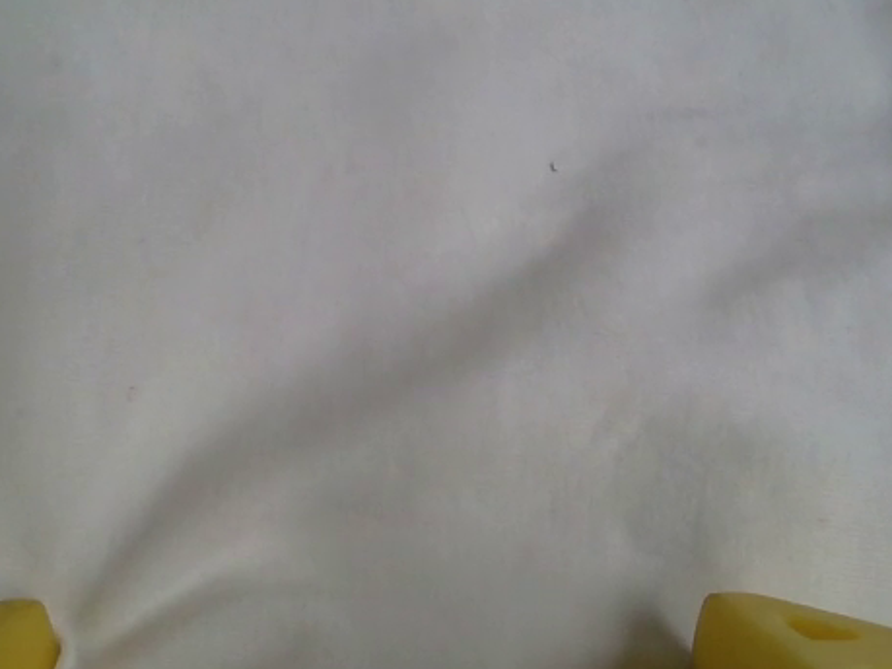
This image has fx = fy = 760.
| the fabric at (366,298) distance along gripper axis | 4.3 centimeters |
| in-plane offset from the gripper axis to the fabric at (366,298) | left by 0.1 centimeters, up by 2.8 centimeters |
